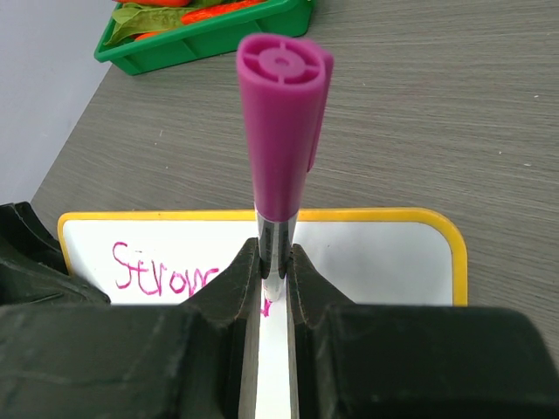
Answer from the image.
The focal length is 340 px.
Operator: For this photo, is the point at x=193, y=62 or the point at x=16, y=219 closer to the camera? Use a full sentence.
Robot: When the point at x=193, y=62 and the point at x=16, y=219 are compared by distance to the camera, the closer is the point at x=16, y=219.
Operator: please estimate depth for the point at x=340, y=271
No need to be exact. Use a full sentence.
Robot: The camera sees the point at x=340, y=271 at a depth of 7 in.
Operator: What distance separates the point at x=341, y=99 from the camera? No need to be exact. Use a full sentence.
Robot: The estimated depth of the point at x=341, y=99 from the camera is 15 in.
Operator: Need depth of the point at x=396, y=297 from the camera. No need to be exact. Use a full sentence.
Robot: The point at x=396, y=297 has a depth from the camera of 7 in.
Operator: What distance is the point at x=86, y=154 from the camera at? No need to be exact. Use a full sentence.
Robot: The distance from the camera to the point at x=86, y=154 is 22 in.
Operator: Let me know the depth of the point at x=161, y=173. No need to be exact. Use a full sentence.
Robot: The estimated depth of the point at x=161, y=173 from the camera is 18 in.
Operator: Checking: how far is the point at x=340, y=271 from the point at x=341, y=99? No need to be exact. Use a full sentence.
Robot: The point at x=340, y=271 and the point at x=341, y=99 sit about 10 in from each other.
